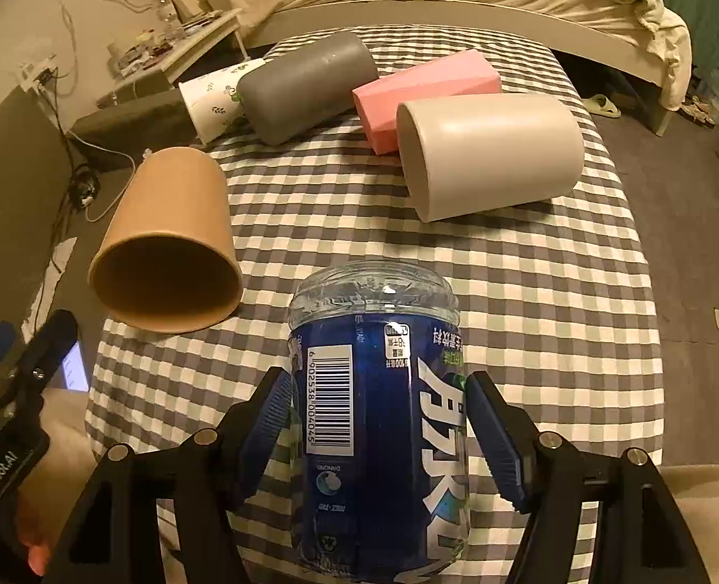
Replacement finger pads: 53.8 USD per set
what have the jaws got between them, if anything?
a clear plastic container with a blue label
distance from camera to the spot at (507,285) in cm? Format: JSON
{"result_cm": 16.5}
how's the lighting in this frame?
It's warm indoor light, a bit dim toward the edges but clear enough to see the main objects.
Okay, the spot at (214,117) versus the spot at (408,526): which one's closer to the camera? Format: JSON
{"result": "spot at (408,526)"}
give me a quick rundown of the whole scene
A gripper is positioned around a clear container with a blue label, over a checkered cloth. Several cup-like items in tan, beige, pink, dark grey and patterned white lie further back on the cloth. Behind them there's a bed and a small cluttered table in what looks like a bedroom.
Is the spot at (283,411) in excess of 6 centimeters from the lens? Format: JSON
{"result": true}
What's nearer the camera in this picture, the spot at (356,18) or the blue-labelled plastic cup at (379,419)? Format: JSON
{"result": "blue-labelled plastic cup at (379,419)"}
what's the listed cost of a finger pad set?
53.8 USD
